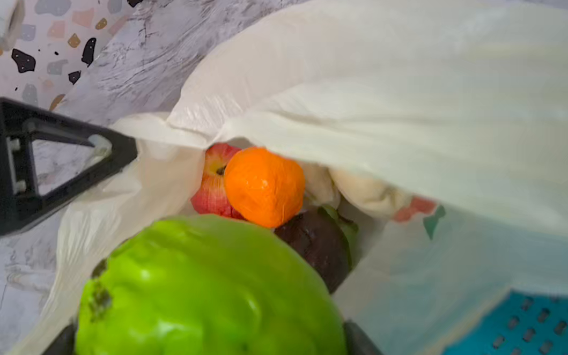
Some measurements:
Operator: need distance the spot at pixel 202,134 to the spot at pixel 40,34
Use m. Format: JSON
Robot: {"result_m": 0.521}
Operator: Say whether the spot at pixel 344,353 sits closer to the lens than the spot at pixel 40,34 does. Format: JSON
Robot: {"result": true}
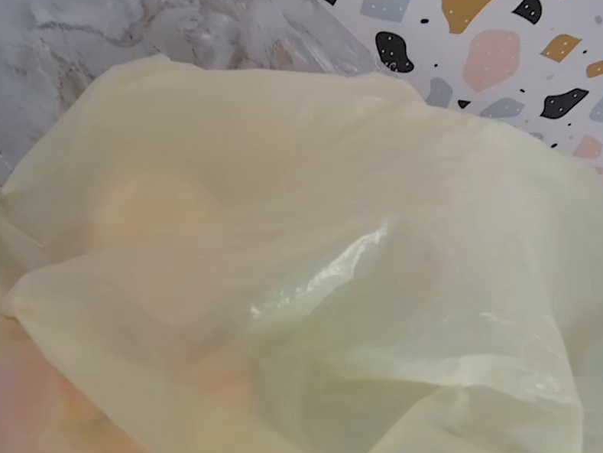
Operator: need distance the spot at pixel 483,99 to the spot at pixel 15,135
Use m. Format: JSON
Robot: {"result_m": 0.431}
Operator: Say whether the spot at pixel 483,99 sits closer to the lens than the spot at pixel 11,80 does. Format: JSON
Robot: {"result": false}
